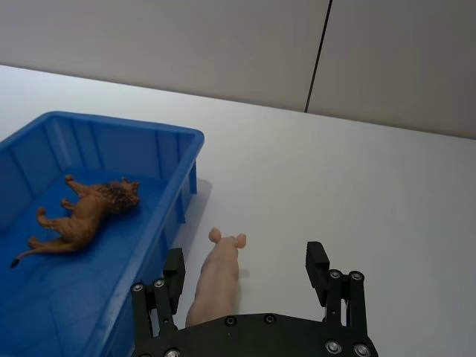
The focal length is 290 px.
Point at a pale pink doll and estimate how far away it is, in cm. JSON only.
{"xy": [219, 271], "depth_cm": 20.7}
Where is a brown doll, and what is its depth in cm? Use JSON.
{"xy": [85, 212], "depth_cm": 26.6}
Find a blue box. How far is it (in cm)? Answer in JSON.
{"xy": [112, 123], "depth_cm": 31.1}
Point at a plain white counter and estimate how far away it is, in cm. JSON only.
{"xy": [335, 187], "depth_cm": 37.4}
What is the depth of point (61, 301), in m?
0.231
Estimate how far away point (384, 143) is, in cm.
46.7
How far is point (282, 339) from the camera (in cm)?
10.3
